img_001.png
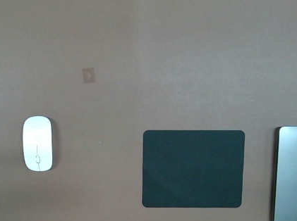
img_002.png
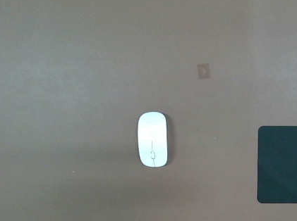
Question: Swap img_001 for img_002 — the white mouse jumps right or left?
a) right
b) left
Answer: a

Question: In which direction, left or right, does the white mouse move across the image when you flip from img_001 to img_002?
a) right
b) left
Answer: a

